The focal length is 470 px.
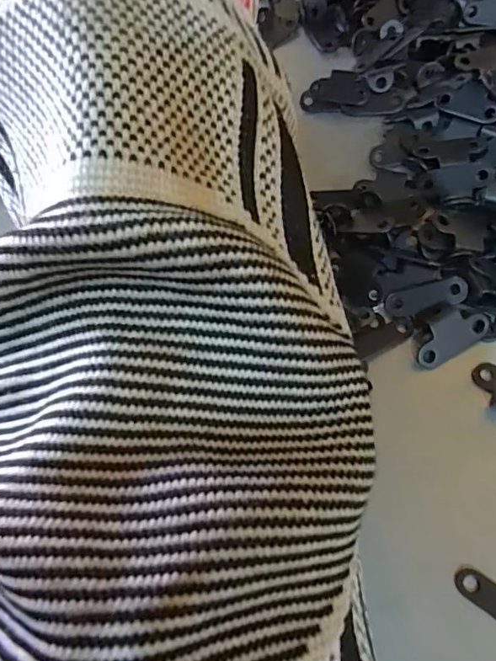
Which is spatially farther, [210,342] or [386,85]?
[386,85]

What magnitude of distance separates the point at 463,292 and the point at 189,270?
4.78 inches

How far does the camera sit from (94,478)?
0.269 ft

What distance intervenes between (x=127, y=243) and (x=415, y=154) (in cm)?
16.5

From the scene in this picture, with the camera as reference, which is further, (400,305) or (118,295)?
(400,305)

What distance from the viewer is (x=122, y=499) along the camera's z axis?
0.262 feet

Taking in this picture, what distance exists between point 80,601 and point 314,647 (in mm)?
41

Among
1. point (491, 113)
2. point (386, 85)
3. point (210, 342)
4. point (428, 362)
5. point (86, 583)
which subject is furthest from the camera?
point (386, 85)

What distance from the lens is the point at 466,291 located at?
0.556ft

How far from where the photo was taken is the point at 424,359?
0.166 meters

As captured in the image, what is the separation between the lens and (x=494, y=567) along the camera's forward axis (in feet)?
0.442

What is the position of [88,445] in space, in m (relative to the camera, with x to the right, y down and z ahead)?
(-0.028, 0.021, 0.084)

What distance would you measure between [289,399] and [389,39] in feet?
0.749

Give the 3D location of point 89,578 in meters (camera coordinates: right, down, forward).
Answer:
(-0.024, 0.038, 0.071)

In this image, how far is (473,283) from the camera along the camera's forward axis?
17.0 centimetres

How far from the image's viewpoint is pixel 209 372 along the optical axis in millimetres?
93

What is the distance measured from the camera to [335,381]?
10.0cm

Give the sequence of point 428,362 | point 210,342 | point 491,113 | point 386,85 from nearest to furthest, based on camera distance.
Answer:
point 210,342 → point 428,362 → point 491,113 → point 386,85

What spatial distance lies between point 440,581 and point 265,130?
0.449ft

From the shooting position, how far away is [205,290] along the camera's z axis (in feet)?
0.298

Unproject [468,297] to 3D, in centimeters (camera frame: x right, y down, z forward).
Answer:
(8.0, -1.2, 16.9)

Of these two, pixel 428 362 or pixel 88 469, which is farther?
pixel 428 362

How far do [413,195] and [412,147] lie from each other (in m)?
0.026
